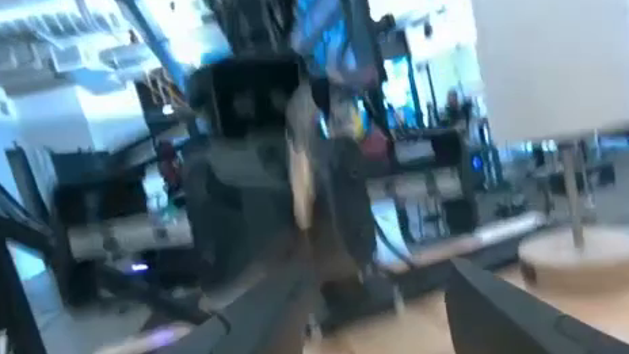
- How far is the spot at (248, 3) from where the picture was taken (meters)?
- 0.368m
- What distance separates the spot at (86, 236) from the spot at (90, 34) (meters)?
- 4.716m
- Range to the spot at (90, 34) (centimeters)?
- 425.3cm
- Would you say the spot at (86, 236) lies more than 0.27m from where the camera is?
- no
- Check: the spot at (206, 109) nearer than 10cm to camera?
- no
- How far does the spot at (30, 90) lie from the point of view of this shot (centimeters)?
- 425.0cm
